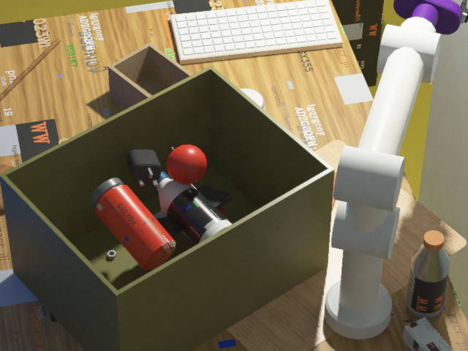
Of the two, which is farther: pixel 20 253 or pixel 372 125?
pixel 20 253

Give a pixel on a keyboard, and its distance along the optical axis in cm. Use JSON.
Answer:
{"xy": [254, 31], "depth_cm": 287.8}

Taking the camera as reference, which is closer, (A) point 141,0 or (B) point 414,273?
(B) point 414,273

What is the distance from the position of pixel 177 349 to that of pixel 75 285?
18.9cm

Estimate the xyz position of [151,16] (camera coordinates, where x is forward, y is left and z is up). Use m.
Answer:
(2.933, 0.154, 0.298)

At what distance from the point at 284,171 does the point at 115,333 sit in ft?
1.33

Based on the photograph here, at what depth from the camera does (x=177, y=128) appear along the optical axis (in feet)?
8.29

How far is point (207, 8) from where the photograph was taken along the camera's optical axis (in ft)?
9.68

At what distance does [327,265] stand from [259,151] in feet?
0.69

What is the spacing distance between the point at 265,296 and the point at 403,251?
0.25m

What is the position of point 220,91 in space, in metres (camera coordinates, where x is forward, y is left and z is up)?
(2.502, 0.022, 0.135)

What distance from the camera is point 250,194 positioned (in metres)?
2.58

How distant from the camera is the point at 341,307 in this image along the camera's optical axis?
2388 mm

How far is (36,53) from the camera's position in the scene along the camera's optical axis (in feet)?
9.38

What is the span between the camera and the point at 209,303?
7.633ft

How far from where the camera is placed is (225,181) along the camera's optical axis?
262.2 cm

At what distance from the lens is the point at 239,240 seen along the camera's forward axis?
7.485 feet
